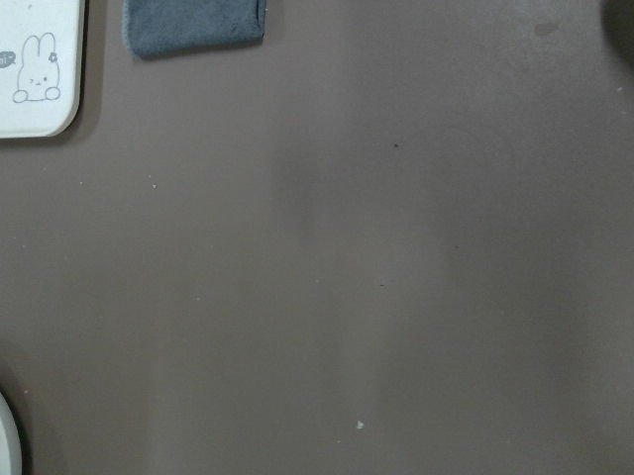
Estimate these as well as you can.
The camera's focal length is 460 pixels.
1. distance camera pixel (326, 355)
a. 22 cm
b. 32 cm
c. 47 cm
b. 32 cm
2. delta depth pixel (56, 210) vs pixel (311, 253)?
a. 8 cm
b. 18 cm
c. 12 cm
a. 8 cm
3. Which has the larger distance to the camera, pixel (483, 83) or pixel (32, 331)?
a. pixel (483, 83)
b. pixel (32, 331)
b. pixel (32, 331)
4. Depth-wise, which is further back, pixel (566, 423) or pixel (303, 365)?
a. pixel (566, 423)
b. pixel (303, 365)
b. pixel (303, 365)
